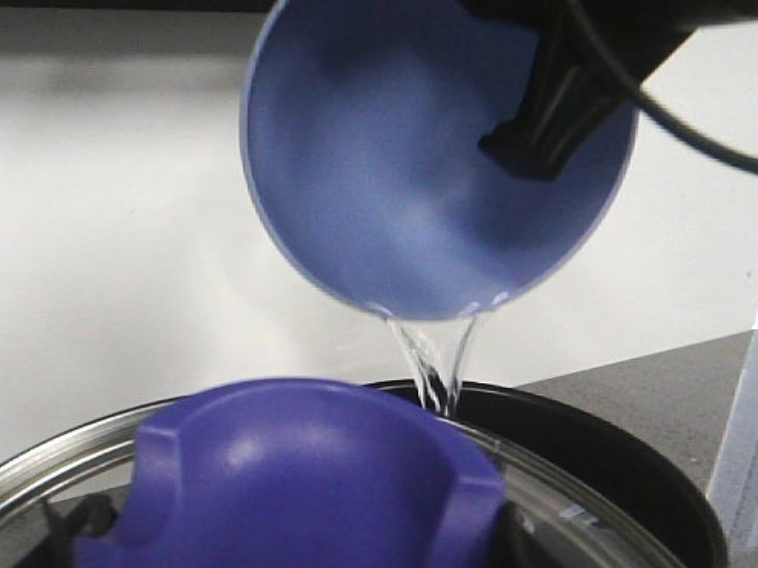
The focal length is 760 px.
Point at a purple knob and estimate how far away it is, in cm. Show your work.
Pixel: (294, 556)
Endpoints: (74, 557), (486, 557)
Span in pixels = 486 - 74 = 412 px
True span ~ 5.6 cm
Distance = focal length * true span / span in pixels = 760 * 5.6 / 412 = 10.3 cm
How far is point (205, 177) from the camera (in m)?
0.470
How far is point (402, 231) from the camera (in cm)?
31.4
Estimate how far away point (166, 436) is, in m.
0.113
